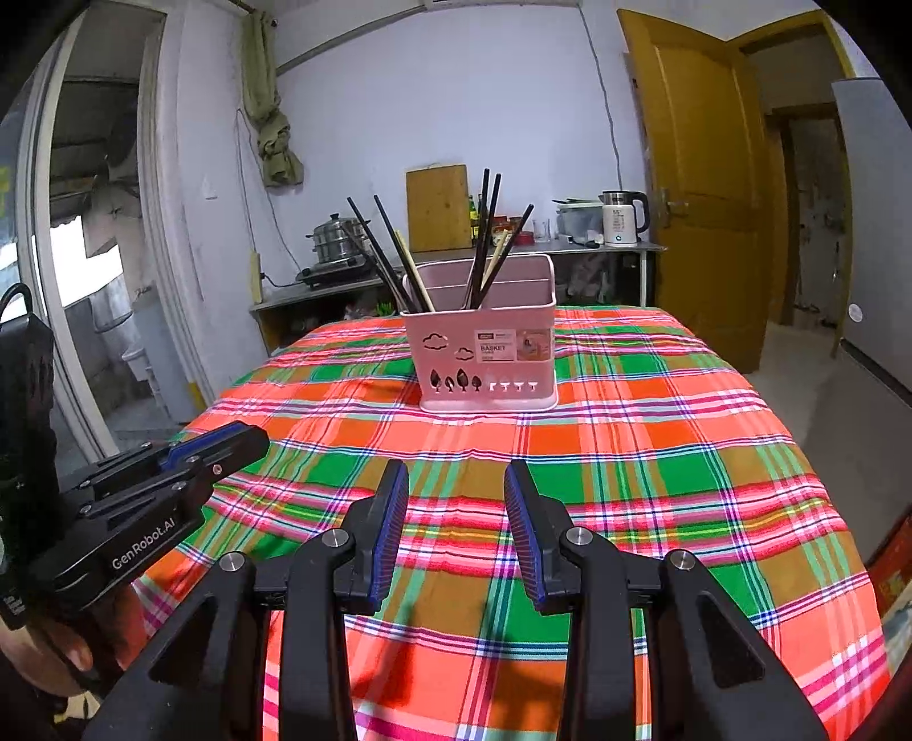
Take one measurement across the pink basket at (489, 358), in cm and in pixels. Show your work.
True size ≈ 13.9 cm
Edges: (407, 335), (553, 332)
Size in pixels = √((553 − 407)² + (335 − 332)²) = 146 px
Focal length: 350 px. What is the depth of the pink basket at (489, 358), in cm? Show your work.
Distance from the camera = focal length × true size ÷ size in pixels = 350 × 13.9 ÷ 146 = 33.3 cm
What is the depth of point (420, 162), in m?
1.539
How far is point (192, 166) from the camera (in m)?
0.925
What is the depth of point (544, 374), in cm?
33.4
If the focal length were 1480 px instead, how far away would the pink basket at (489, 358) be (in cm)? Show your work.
Distance from the camera = focal length × true size ÷ size in pixels = 1480 × 13.9 ÷ 146 = 140.9 cm
